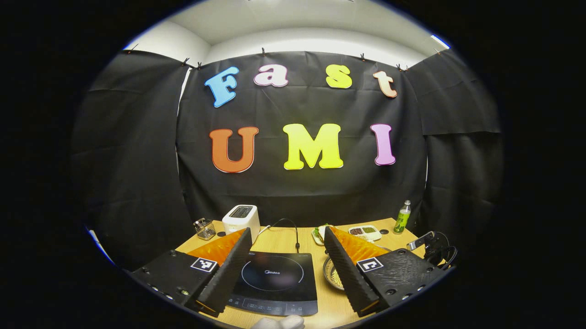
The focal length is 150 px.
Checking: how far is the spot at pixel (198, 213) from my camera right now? The spot at pixel (198, 213) appears at a camera distance of 79.4 centimeters.
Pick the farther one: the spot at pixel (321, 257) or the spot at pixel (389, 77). Of the spot at pixel (321, 257) and the spot at pixel (389, 77), the one sitting further away is the spot at pixel (389, 77).
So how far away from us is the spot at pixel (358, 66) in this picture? The distance from the camera to the spot at pixel (358, 66) comes out to 77.4 centimeters.
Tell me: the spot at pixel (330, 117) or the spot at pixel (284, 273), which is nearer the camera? Comparing how far the spot at pixel (330, 117) and the spot at pixel (284, 273) are from the camera, the nearer is the spot at pixel (284, 273).
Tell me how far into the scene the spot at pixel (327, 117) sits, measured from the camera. The photo places the spot at pixel (327, 117) at a depth of 81.2 centimeters.
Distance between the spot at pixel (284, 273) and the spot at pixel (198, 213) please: In the real scene, the spot at pixel (284, 273) and the spot at pixel (198, 213) are separated by 75.0 centimeters, point to point.
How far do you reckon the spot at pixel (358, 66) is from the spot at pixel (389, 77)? Measured in 3D, the distance from the spot at pixel (358, 66) to the spot at pixel (389, 77) is 30.1 centimeters.
